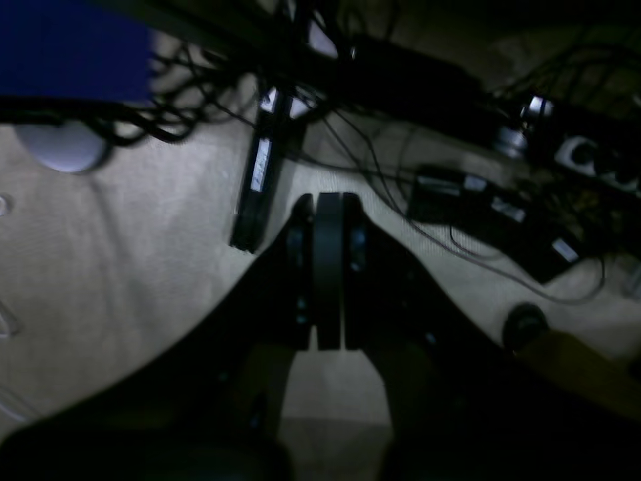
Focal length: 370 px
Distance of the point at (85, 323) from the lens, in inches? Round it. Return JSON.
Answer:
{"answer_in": 39}
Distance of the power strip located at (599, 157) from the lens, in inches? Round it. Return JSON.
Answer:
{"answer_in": 23}
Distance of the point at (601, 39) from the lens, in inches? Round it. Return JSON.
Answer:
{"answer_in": 24}
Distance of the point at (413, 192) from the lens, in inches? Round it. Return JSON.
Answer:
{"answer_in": 30}
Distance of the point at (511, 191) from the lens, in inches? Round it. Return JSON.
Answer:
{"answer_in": 29}
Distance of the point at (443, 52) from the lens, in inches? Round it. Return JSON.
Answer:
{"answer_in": 26}
